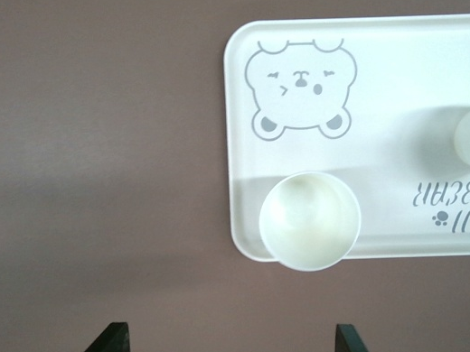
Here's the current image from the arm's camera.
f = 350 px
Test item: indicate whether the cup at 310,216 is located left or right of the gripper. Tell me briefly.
Relative to the end effector, the cup at 310,216 falls on the right.
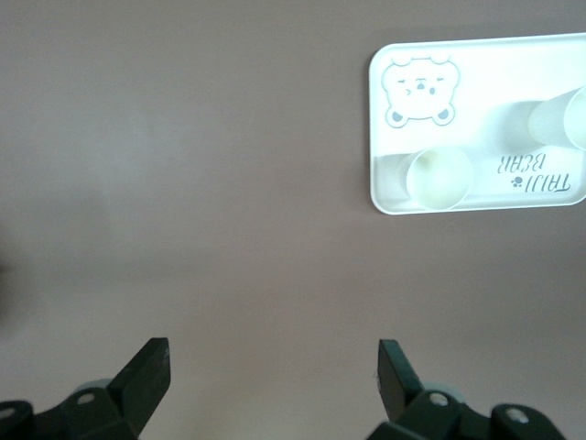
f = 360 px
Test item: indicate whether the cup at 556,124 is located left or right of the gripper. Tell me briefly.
Relative to the end effector, the cup at 556,124 falls on the right.
